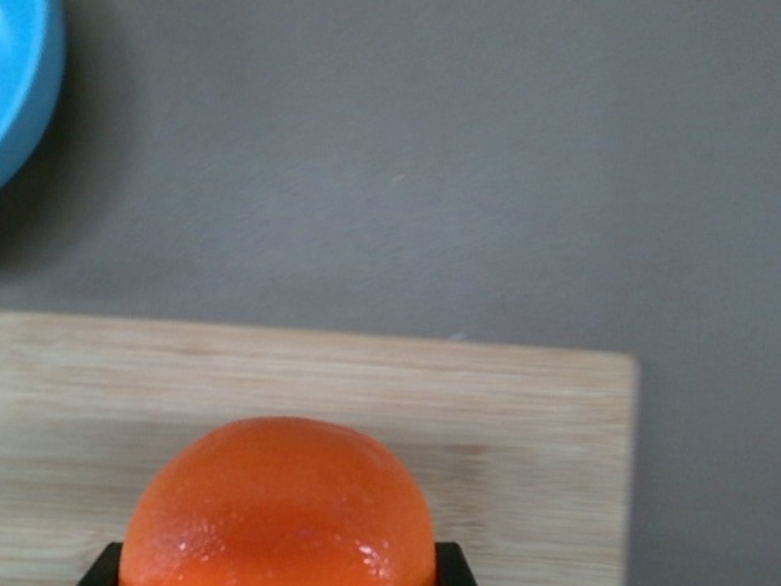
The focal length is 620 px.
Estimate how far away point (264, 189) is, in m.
0.225
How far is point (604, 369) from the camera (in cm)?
21.3
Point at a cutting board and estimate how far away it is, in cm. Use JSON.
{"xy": [514, 436], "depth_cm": 21.2}
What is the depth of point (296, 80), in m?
0.226
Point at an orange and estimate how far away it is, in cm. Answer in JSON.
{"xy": [276, 577], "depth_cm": 11.9}
